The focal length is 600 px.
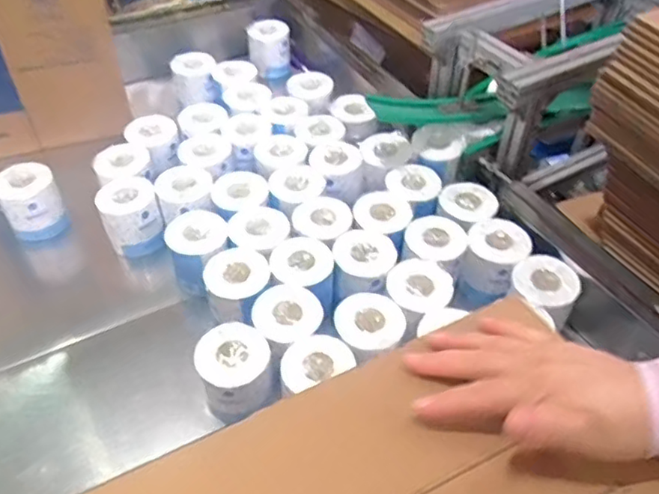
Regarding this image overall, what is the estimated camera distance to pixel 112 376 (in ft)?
2.90

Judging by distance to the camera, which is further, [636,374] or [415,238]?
[415,238]

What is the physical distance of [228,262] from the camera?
0.94 m

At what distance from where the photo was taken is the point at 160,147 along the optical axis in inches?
46.26

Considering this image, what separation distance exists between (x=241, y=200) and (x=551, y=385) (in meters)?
0.75

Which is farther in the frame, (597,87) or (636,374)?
(597,87)

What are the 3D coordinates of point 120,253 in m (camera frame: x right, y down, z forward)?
(-0.372, 0.011, 1.070)

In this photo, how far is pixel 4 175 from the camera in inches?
41.51

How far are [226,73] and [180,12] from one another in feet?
0.78

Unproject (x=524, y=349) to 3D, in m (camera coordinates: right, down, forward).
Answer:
(0.131, 0.069, 0.403)

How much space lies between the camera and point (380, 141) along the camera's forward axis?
1.16 m

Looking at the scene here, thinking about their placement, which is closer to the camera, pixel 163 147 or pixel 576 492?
pixel 576 492

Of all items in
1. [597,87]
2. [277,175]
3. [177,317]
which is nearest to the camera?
[597,87]

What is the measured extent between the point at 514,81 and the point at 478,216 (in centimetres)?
23.5

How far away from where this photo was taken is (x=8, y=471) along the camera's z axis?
83.3cm

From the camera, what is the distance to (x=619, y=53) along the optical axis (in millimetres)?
795

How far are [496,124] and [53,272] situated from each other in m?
0.90

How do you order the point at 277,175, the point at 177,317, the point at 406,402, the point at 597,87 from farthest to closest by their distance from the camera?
the point at 277,175 > the point at 177,317 > the point at 597,87 > the point at 406,402

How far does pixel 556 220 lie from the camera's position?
95.9 cm

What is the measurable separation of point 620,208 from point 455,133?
0.35 meters

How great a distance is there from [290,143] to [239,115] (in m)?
0.14

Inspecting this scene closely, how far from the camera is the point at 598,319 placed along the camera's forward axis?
3.853 feet

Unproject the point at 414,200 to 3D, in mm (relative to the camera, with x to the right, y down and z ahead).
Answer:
(149, -82, 1052)
